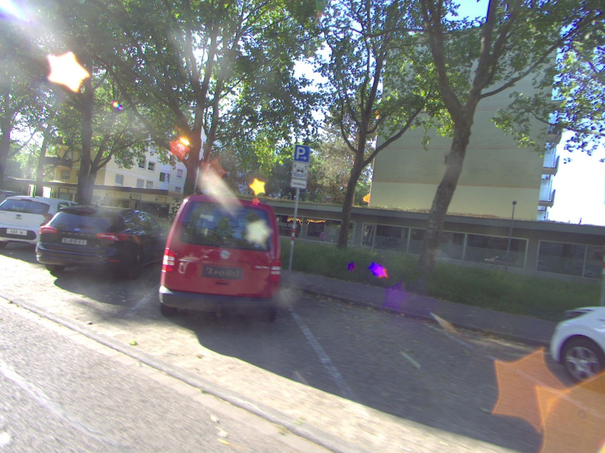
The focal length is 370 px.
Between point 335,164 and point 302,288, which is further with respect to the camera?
point 335,164

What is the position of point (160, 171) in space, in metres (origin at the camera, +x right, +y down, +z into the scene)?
(-21.78, -8.14, 57.34)

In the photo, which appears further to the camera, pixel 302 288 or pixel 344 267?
pixel 344 267

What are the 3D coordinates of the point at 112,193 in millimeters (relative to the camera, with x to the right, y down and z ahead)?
(-22923, -3838, 45230)

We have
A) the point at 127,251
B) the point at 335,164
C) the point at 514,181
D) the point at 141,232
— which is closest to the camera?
the point at 127,251

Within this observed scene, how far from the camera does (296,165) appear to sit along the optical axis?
967cm

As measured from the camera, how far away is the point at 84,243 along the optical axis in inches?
280

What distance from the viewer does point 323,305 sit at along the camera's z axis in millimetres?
7695

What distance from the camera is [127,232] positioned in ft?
25.1

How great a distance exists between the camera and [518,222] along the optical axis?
22935 mm

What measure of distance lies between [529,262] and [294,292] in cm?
2151

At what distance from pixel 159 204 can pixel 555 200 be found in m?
38.6

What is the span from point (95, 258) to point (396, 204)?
26356 millimetres

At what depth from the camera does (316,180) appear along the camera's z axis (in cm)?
4930

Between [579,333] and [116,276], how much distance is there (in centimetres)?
854

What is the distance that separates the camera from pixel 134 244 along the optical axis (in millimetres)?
7824

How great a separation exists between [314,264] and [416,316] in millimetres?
5142

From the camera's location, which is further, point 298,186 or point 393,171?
point 393,171

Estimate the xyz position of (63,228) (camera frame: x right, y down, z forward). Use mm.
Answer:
(-4555, 35, 7103)

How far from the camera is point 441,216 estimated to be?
12.4 m

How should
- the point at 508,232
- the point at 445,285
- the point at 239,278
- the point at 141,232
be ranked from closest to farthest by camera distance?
the point at 239,278, the point at 141,232, the point at 445,285, the point at 508,232

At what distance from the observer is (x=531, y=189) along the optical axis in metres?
26.1

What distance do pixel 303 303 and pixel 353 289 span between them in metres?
2.14
